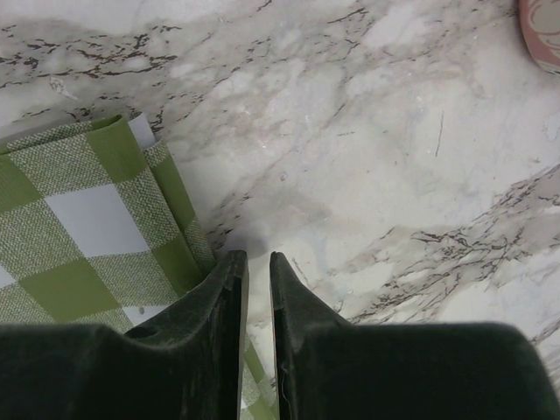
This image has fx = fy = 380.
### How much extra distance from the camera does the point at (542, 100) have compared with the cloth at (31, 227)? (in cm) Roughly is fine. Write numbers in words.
Six centimetres.

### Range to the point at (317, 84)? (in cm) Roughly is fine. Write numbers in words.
Thirteen centimetres.

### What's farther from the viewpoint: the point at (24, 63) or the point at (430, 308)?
The point at (430, 308).

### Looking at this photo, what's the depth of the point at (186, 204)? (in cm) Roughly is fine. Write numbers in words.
Thirteen centimetres.

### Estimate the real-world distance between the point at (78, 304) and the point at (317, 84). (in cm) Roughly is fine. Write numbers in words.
Eleven centimetres.

